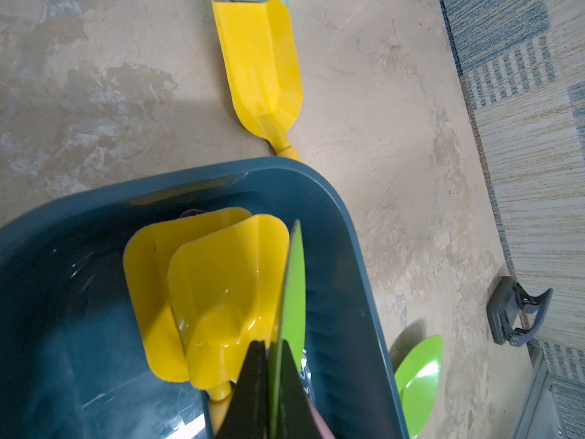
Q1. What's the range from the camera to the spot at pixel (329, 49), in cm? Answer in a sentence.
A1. Looking through the camera, the spot at pixel (329, 49) is about 24.5cm away.

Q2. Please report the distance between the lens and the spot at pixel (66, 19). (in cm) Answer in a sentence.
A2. The spot at pixel (66, 19) sits 11.9cm from the camera.

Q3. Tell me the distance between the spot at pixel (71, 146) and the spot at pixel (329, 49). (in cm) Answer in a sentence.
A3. The real-world distance between the spot at pixel (71, 146) and the spot at pixel (329, 49) is approximately 23.3cm.

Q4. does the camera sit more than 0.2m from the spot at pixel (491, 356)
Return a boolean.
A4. true

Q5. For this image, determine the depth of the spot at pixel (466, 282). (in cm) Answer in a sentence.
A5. Relative to the camera, the spot at pixel (466, 282) sits at a depth of 37.1cm.

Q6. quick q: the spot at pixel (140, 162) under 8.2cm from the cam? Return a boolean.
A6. false

